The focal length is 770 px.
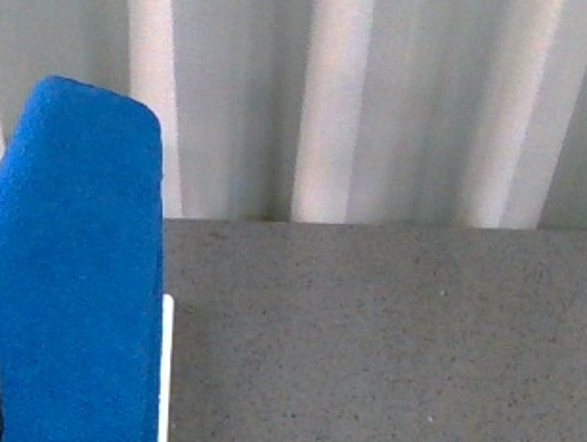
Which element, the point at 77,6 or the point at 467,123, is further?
the point at 467,123

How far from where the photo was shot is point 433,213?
0.722m

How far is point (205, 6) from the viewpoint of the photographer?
582 mm

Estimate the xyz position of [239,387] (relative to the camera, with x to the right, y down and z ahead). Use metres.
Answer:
(-0.036, 0.110, 0.501)

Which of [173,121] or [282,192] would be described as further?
[282,192]

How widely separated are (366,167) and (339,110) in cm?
6.3

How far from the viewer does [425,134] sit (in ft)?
2.217

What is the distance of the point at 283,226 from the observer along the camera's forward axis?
2.241ft

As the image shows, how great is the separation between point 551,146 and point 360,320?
0.245 m

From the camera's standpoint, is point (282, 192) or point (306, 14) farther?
point (282, 192)

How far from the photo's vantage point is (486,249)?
67.9 centimetres

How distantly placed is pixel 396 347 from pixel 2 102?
0.362 metres

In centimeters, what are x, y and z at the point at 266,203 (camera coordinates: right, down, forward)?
(-2.5, -1.6, 70.5)

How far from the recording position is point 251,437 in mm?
465

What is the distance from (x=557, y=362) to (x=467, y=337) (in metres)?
0.063

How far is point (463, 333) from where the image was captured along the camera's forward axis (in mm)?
572

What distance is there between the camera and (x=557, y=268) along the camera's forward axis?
66.6 cm

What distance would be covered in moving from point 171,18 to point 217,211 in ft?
0.609

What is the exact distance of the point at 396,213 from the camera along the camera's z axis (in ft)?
2.344

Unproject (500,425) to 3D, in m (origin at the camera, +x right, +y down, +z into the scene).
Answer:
(0.130, 0.130, 0.493)

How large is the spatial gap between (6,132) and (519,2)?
1.397 feet
